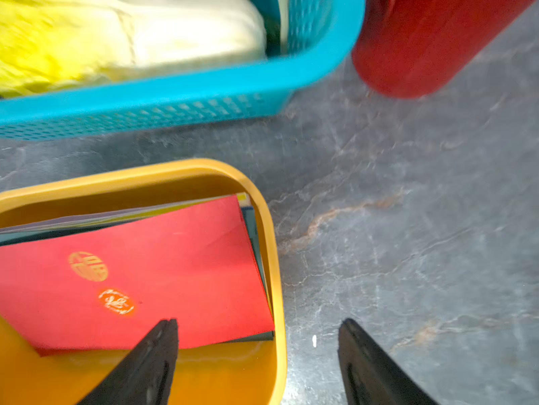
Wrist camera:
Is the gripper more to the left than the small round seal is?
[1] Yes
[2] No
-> 2
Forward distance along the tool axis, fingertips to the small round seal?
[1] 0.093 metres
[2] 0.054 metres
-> 2
